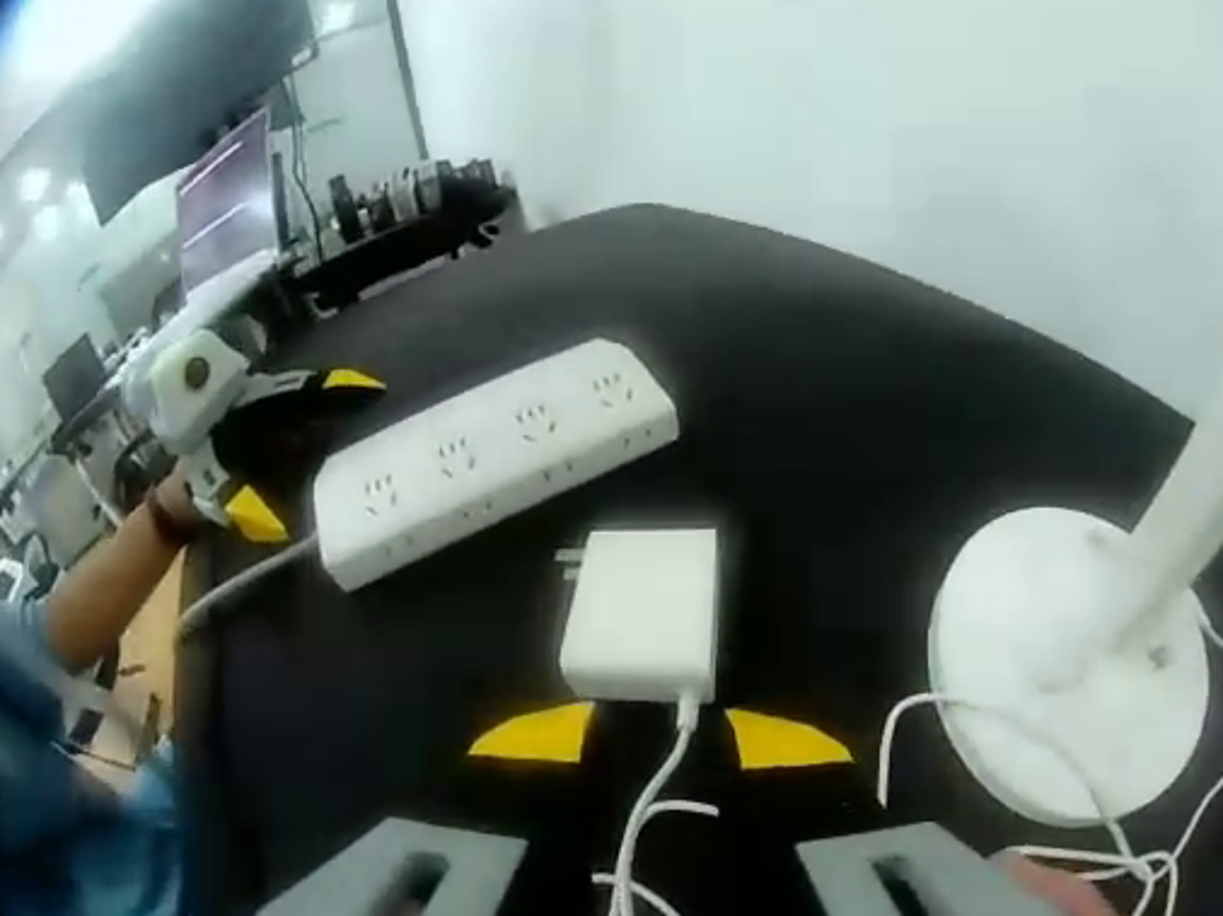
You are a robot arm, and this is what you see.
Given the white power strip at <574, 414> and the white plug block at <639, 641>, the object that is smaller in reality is the white plug block.
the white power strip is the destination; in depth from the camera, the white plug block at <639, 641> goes farther
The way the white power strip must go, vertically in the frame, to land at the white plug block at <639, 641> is down.
